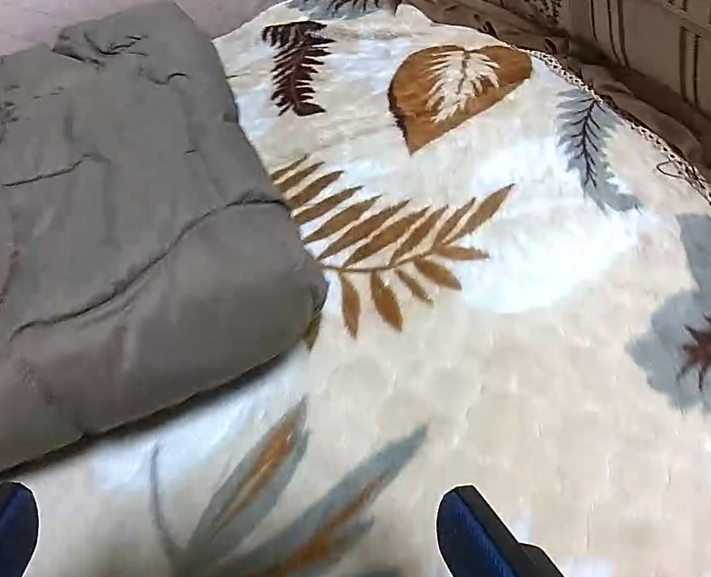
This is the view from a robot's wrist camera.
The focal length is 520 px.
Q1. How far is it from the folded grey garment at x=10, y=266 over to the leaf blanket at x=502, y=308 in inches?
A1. The Euclidean distance from the folded grey garment at x=10, y=266 to the leaf blanket at x=502, y=308 measures 8.0 inches.

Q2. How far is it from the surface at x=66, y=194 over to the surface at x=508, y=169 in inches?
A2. The Euclidean distance from the surface at x=66, y=194 to the surface at x=508, y=169 measures 9.2 inches.

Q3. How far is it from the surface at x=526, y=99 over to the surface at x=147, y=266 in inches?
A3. The Euclidean distance from the surface at x=526, y=99 to the surface at x=147, y=266 measures 11.6 inches.

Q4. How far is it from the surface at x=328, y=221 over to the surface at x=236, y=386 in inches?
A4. The Euclidean distance from the surface at x=328, y=221 to the surface at x=236, y=386 measures 4.3 inches.

